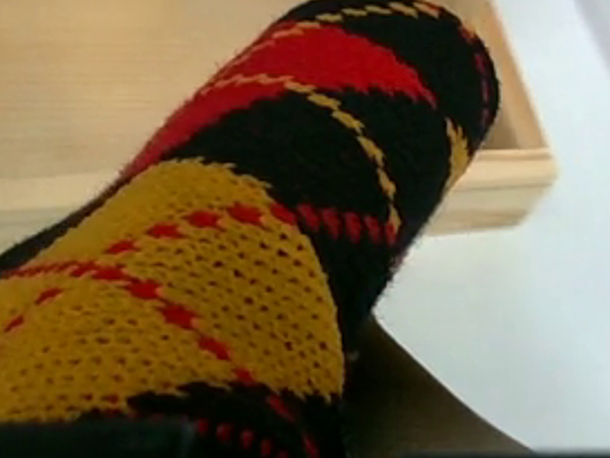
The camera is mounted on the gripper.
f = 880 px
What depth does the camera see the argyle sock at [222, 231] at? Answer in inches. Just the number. 3.1
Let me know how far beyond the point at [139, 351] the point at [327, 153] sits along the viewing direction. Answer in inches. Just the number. 0.8
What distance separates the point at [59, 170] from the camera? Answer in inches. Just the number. 16.3
